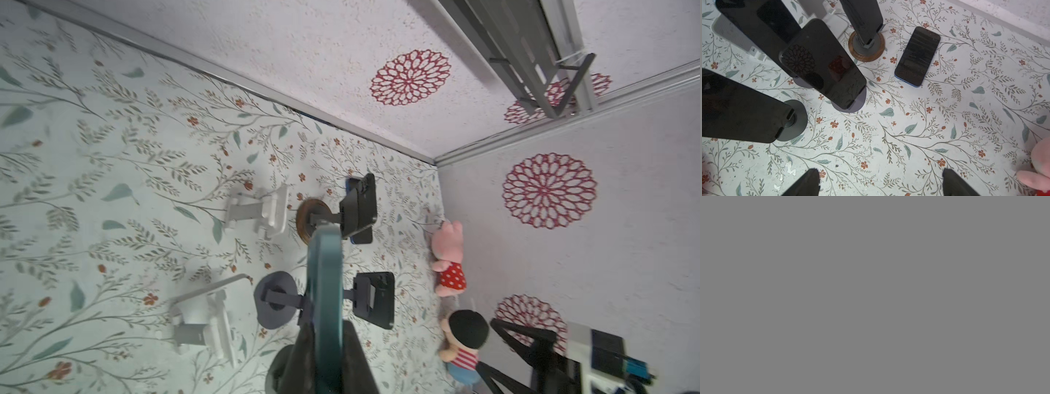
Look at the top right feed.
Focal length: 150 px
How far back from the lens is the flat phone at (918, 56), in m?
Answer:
I'd estimate 0.362 m.
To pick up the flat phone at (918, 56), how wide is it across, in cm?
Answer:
I'd put it at 7.1 cm.
